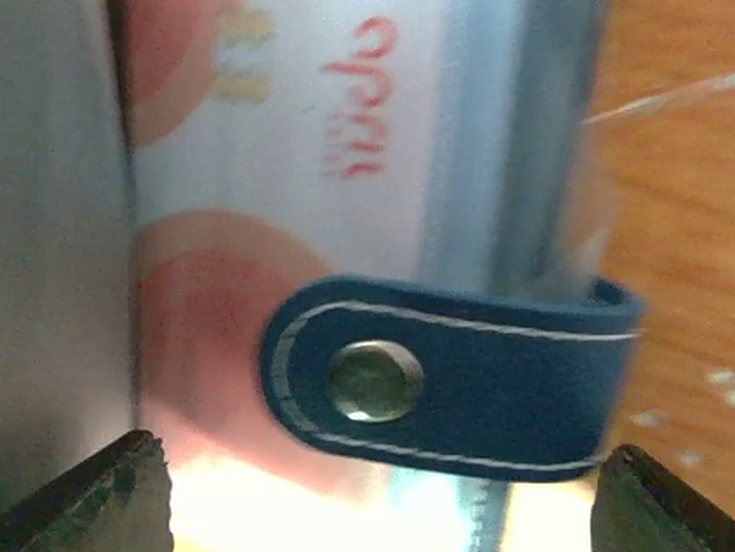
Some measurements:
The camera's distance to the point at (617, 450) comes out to 9 cm.
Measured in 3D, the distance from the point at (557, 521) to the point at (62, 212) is 8 cm.
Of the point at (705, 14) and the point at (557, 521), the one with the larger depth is the point at (557, 521).
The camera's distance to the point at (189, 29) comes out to 9 cm.
